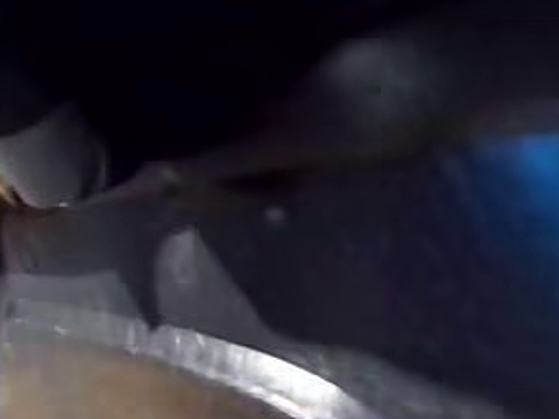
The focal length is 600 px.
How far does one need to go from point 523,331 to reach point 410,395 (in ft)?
0.082

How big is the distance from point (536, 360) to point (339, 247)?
42 millimetres

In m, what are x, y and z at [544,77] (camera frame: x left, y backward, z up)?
(-0.052, -0.123, 0.026)

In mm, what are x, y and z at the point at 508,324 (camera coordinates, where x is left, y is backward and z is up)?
(-44, -121, -23)

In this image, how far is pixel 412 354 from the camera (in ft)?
0.394

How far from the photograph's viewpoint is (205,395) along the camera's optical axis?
0.484ft

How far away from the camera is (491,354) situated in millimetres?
114

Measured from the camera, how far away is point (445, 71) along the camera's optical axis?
0.122m

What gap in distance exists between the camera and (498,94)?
0.128 meters

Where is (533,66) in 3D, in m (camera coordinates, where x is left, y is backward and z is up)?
(-0.048, -0.119, 0.027)

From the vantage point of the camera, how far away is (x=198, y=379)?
0.142 metres

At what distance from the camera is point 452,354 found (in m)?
0.116

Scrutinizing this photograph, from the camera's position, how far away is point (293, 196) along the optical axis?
0.132 m

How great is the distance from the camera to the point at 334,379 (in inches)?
5.01
